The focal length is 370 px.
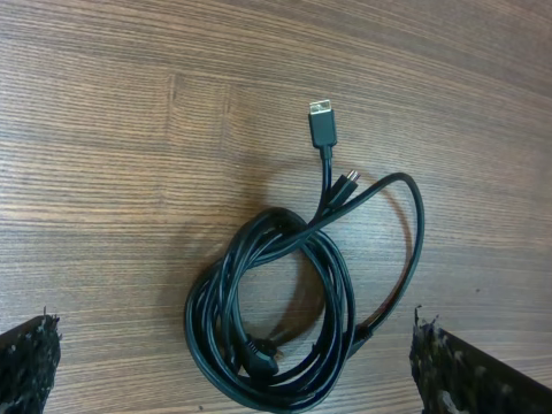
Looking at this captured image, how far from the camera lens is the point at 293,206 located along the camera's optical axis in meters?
0.274

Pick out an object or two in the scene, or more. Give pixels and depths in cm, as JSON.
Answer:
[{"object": "silver plug", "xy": [322, 115], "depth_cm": 22.4}, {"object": "coil", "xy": [298, 305], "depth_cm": 28.7}]

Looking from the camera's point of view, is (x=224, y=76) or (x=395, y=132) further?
(x=395, y=132)

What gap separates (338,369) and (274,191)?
133 millimetres

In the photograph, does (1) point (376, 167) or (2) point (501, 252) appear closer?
(1) point (376, 167)

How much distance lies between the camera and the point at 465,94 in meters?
0.335

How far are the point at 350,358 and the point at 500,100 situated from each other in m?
0.267

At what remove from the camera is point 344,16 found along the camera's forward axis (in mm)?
272

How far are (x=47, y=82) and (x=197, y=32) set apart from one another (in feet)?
0.304

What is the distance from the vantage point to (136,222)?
22.5cm

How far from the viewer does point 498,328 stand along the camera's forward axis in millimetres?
399

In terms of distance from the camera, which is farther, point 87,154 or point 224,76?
point 224,76

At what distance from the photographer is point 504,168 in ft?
1.212

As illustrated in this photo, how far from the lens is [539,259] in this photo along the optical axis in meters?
0.413

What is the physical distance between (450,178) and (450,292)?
106 mm

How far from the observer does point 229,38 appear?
0.237m

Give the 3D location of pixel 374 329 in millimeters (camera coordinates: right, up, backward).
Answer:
(80, -101, -315)

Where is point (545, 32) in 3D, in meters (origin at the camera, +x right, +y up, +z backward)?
(0.250, 0.162, -0.370)
